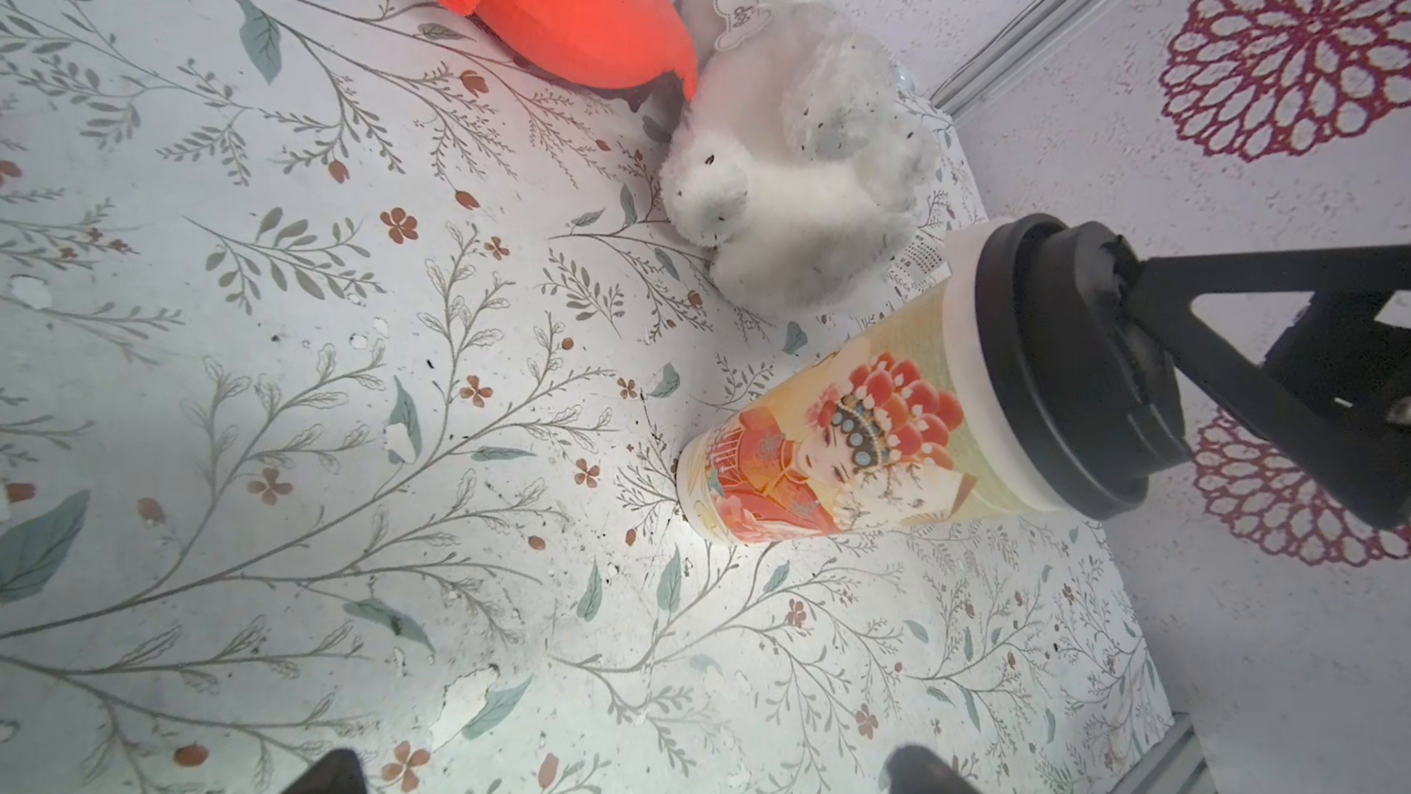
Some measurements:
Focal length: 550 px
I want the one farther from the camera, the orange plush or the black round lid.

orange plush

From end to end, how long is the black round lid? Measure in cm. Just the number.

8.6

i wonder if the black round lid is wider than 7 centimetres

no

How much is the distance from the black round lid at (1080, 374) to the orange plush at (601, 29)? Measure in cm. Just the number.

25.9

